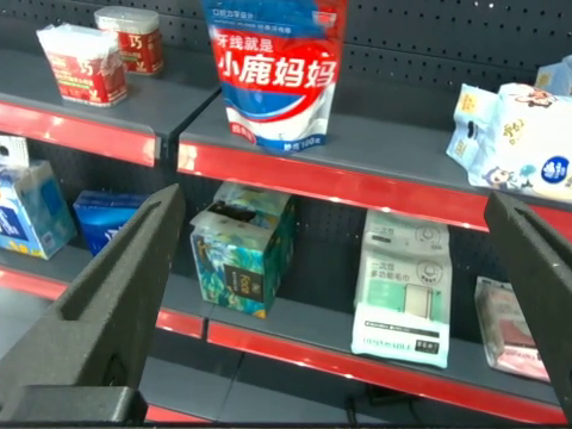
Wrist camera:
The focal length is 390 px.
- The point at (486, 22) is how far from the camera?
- 581 millimeters
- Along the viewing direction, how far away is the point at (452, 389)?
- 676 millimeters
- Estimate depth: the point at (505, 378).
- 685 millimeters
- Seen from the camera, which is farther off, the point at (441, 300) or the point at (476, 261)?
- the point at (476, 261)
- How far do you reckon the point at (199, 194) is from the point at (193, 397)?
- 486 millimeters
